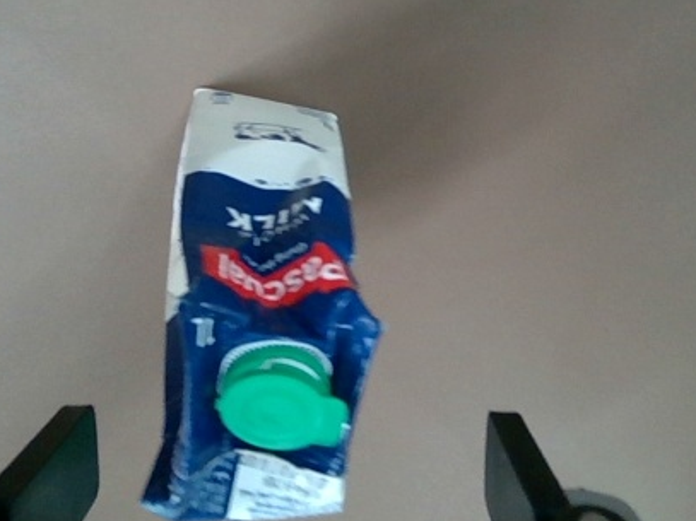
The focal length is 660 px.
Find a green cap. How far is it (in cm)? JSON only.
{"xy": [277, 405], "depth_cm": 17.8}
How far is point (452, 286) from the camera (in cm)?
40.3
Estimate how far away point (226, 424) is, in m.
0.18
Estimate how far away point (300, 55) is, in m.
0.33
